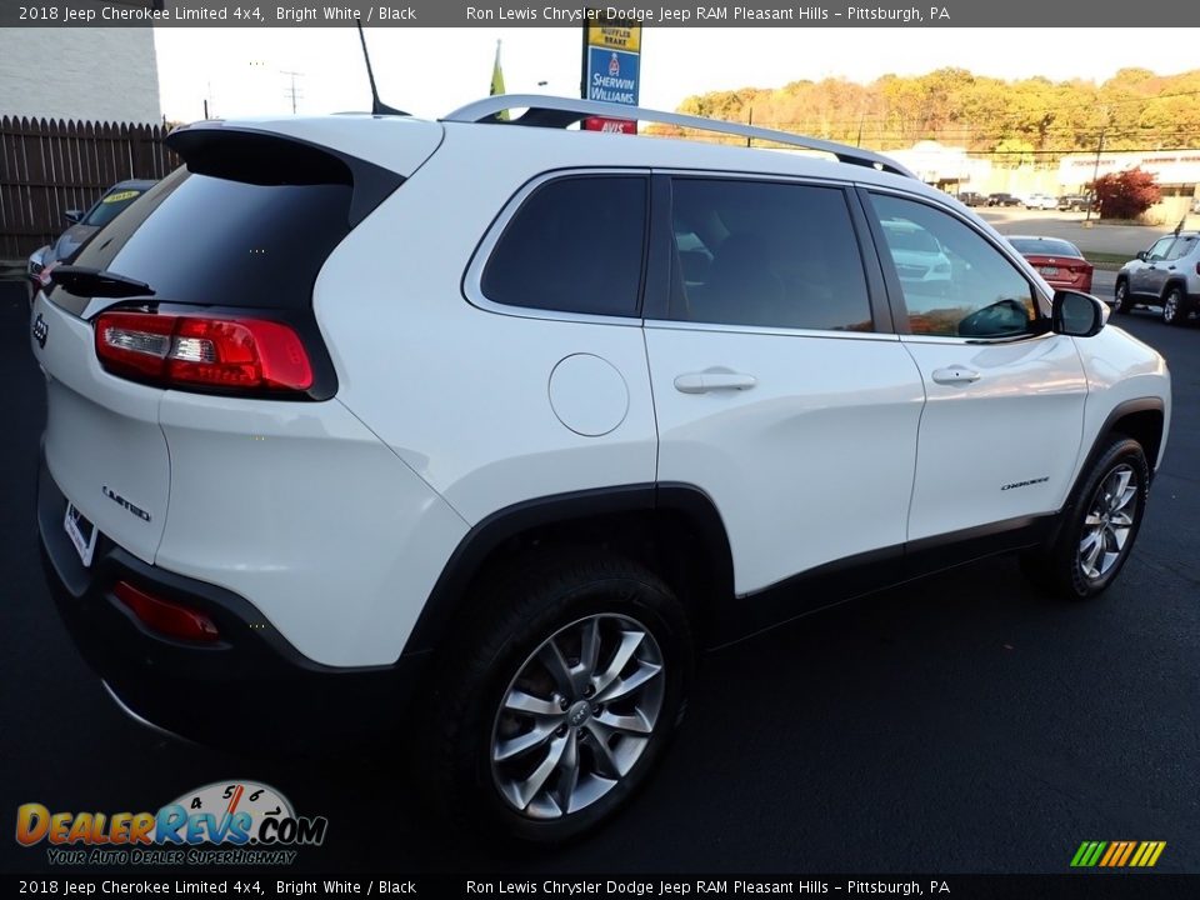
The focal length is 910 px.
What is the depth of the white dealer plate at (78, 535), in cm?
218.5
